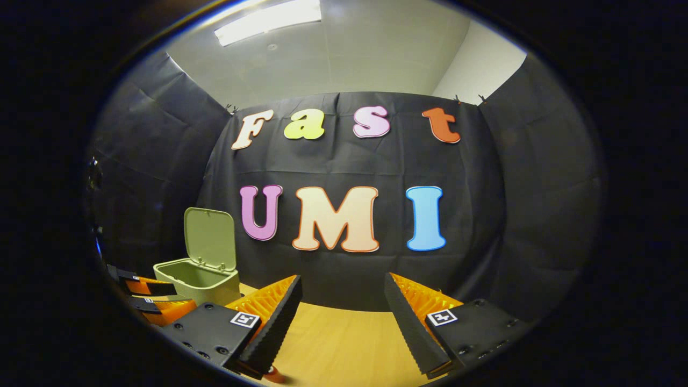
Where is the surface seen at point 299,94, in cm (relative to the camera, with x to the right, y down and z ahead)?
(-69.3, -180.9, 212.8)

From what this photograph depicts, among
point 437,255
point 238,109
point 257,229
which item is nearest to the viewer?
point 437,255

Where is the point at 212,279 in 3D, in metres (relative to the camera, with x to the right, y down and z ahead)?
(-0.430, 0.300, 0.368)

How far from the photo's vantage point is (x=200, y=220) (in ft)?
1.262

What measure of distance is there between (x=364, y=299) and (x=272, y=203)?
0.665m

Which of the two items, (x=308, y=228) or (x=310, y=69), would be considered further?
(x=310, y=69)

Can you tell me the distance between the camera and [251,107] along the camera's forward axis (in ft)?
3.346

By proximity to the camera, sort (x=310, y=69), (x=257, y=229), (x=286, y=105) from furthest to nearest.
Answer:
(x=310, y=69), (x=286, y=105), (x=257, y=229)

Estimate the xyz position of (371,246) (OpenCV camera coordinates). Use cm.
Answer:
(11.2, 22.8, 68.0)

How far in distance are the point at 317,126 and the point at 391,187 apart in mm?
551

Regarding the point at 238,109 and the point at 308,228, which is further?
the point at 238,109

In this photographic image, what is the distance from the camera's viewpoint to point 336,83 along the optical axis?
1.912 metres

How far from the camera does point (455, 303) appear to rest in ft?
0.246

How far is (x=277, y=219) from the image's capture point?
776 mm

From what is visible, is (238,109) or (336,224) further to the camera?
(238,109)

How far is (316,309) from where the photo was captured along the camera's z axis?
0.622m

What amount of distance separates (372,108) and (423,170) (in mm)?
505

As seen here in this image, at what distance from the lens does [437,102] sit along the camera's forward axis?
820 mm

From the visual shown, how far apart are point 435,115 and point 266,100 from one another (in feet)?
8.618

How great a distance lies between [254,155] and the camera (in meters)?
0.877

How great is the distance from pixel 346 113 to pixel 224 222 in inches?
34.22

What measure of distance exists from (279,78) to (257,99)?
0.665m

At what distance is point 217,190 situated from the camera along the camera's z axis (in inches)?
34.47
